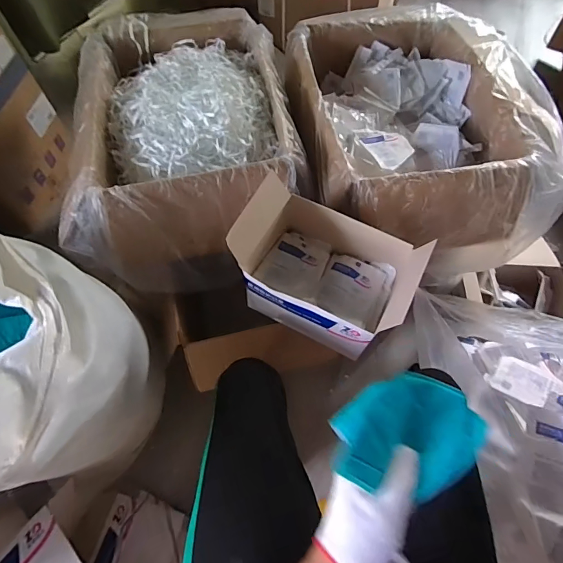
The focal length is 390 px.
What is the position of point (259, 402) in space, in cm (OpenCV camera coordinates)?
(-3.5, 19.9, 66.5)

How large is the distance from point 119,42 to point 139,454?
1.093m

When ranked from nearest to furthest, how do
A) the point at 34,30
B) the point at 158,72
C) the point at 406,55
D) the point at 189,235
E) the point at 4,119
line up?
1. the point at 189,235
2. the point at 158,72
3. the point at 406,55
4. the point at 4,119
5. the point at 34,30

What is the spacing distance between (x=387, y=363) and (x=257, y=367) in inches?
25.07

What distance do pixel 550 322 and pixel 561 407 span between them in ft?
0.951

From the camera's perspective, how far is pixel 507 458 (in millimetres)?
761

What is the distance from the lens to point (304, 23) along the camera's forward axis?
102.2cm

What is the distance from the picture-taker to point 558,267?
1.143m

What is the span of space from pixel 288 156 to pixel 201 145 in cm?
20.0

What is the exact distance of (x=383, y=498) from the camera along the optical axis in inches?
13.43

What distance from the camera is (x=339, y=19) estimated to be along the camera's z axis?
1035 mm

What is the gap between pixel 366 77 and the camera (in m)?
1.060

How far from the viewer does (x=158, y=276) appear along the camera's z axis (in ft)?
2.865

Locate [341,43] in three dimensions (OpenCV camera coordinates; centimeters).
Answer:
(17.8, -69.9, 107.3)

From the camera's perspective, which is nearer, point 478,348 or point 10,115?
point 478,348

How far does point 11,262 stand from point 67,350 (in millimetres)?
188

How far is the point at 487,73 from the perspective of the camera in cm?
93.4

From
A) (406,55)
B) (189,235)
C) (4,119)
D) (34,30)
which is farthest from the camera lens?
(34,30)

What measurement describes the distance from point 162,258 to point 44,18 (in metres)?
1.603

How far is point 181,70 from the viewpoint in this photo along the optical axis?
3.187 feet

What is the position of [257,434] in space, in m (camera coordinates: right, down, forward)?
(-0.036, 0.241, 0.641)

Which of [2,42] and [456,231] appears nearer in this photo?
[456,231]
